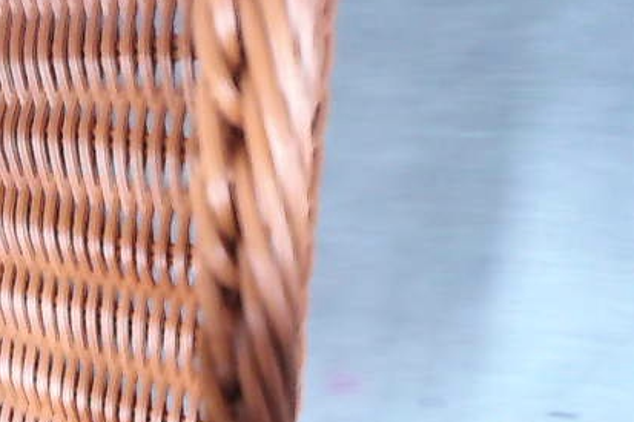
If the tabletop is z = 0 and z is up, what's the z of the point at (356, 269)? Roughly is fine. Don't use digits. Zero millimetres
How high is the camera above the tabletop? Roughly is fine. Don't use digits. Three hundred millimetres
